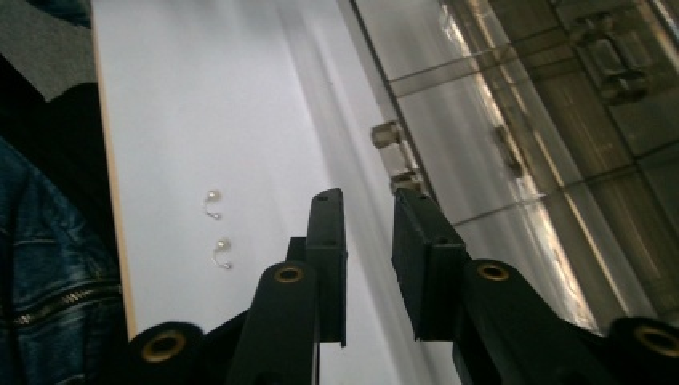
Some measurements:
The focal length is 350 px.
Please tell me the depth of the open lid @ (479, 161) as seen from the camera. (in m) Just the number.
0.204
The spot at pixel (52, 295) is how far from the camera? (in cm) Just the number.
23.5
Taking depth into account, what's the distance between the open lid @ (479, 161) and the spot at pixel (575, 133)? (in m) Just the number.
0.057
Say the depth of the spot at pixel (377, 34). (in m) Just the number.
0.227
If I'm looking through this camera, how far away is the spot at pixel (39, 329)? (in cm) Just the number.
23.0
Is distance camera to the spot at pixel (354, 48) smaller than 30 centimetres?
yep
